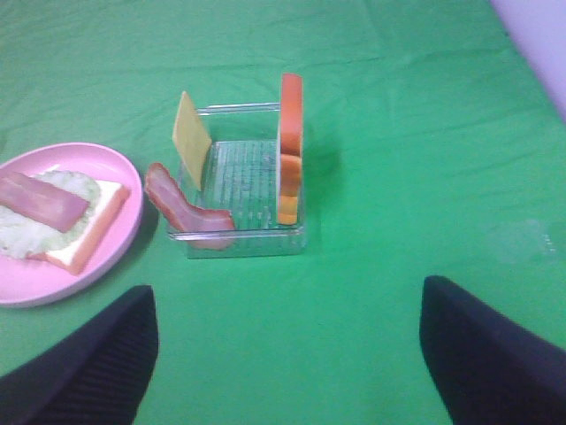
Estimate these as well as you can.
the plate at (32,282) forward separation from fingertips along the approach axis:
28.6 centimeters.
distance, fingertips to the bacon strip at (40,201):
44.2 centimeters.
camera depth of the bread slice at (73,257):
43.9 centimeters.
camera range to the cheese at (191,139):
50.6 centimeters.
